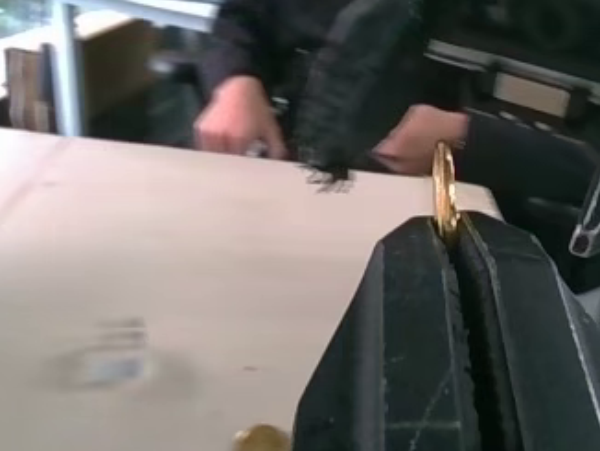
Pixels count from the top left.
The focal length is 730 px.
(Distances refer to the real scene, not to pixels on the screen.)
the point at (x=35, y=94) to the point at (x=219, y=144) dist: 77 cm
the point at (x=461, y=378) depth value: 6 cm
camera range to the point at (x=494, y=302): 7 cm
